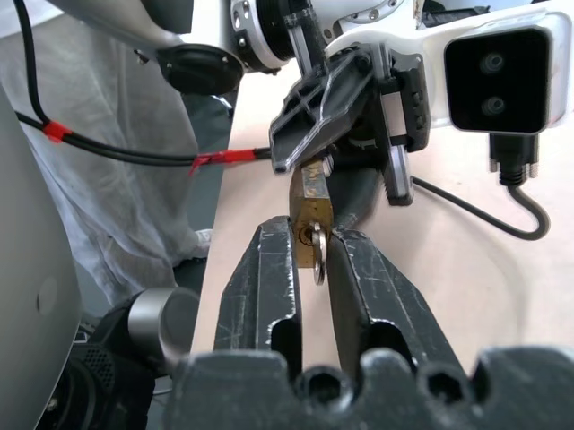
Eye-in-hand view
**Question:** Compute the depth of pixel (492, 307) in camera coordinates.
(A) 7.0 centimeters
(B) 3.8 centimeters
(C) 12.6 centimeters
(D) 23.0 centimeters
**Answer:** (D) 23.0 centimeters

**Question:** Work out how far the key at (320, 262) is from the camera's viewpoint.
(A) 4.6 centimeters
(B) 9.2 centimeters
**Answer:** (B) 9.2 centimeters

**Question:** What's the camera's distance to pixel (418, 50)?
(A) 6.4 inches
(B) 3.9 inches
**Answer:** (A) 6.4 inches

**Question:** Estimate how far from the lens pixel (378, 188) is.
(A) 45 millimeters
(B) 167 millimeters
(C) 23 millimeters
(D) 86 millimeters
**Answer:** (B) 167 millimeters

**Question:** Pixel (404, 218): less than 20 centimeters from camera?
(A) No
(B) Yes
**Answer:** (A) No

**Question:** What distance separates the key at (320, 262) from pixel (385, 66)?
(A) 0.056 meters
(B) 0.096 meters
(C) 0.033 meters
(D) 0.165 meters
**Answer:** (B) 0.096 meters

